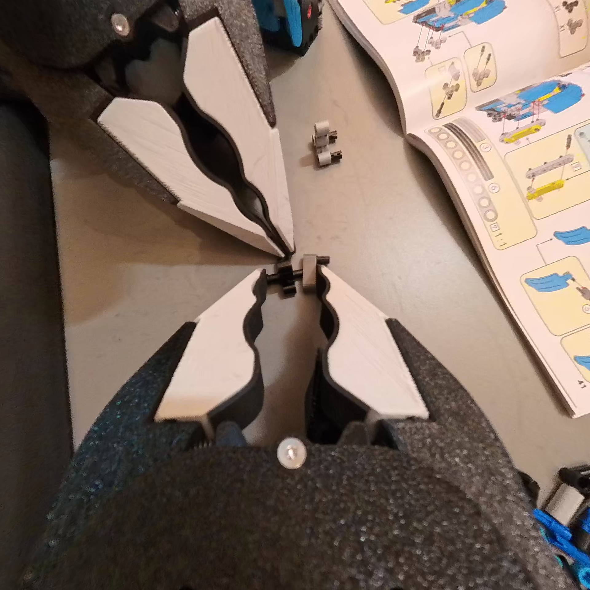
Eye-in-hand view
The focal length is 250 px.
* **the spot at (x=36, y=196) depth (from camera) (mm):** 176
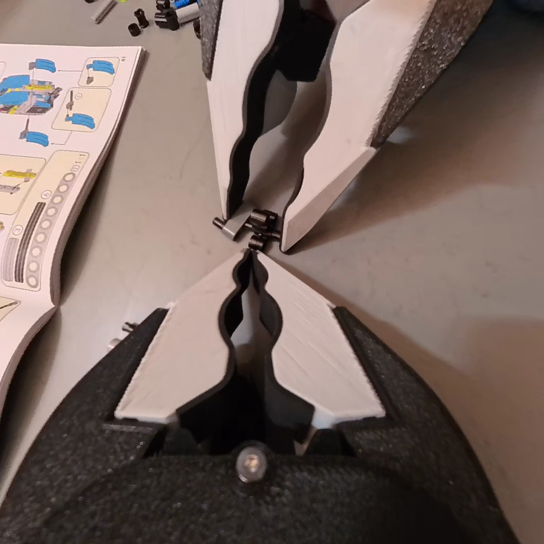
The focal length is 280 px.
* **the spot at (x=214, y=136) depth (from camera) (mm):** 132
